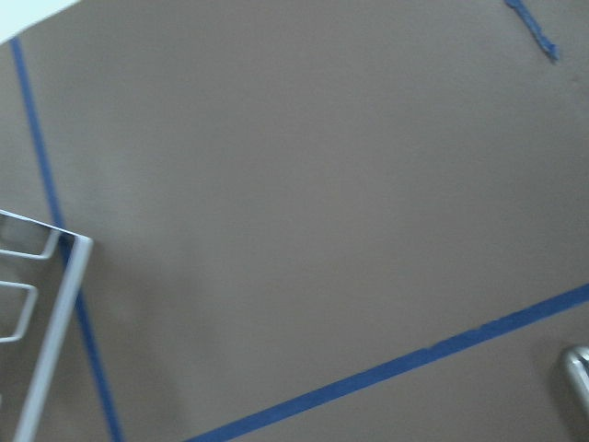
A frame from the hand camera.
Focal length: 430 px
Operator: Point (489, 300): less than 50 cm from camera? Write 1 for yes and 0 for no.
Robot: 1
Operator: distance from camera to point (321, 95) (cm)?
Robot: 30.9 cm, roughly.
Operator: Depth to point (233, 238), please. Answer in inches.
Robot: 11.8 in or so.
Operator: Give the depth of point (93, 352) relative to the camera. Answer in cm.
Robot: I'd say 30.6 cm.
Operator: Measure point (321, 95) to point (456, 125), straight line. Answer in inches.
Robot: About 3.7 in apart.
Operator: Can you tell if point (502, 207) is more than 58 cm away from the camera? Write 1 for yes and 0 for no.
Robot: 0
